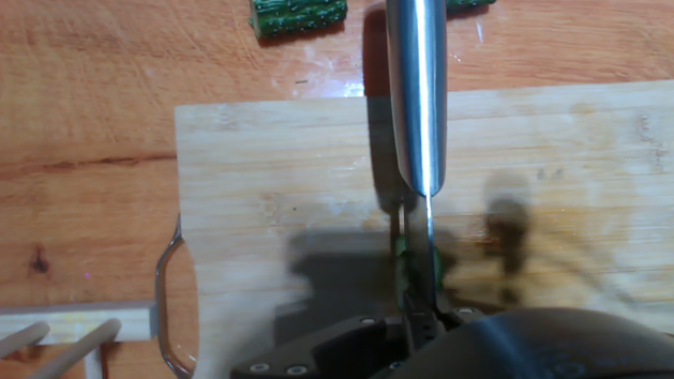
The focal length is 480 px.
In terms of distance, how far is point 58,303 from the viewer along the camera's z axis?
0.305 meters

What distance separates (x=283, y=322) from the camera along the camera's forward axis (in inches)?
11.37

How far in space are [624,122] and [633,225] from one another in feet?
0.202

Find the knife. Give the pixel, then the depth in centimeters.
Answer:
(418, 94), 19.1 centimeters

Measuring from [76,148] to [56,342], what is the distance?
11.6cm

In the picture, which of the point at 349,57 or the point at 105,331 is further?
the point at 349,57

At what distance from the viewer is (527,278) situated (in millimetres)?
288

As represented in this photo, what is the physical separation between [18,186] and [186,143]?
11.3 cm

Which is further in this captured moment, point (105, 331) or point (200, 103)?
point (200, 103)

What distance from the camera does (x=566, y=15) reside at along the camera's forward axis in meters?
0.301

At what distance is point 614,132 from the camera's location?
28.7cm

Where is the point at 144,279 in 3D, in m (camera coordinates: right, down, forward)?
(-0.121, 0.057, 0.305)

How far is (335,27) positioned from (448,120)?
9.1 cm

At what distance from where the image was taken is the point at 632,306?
0.289 metres

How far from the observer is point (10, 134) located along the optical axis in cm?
30.3

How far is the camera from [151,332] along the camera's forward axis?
0.287 m

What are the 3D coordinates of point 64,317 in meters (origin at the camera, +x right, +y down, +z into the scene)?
(-0.159, 0.075, 0.286)
